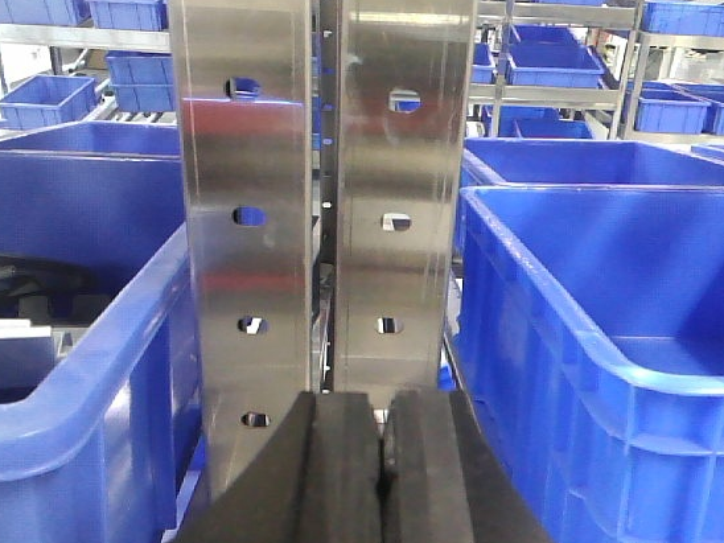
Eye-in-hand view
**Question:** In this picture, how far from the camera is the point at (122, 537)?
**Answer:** Around 28.3 cm

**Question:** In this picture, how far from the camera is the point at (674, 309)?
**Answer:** Around 65.6 cm

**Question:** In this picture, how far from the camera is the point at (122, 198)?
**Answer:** Around 63.1 cm

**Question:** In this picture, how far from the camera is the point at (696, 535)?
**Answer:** Around 27.8 cm

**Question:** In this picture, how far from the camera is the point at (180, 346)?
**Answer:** Around 36.1 cm

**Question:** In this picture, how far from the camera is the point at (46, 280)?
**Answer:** Around 62.9 cm

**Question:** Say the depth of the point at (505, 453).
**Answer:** Around 47.6 cm

